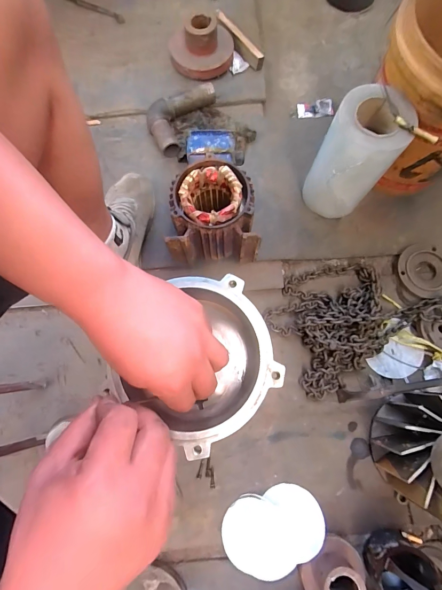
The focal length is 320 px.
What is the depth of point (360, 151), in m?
0.61
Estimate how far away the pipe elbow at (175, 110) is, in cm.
80.7
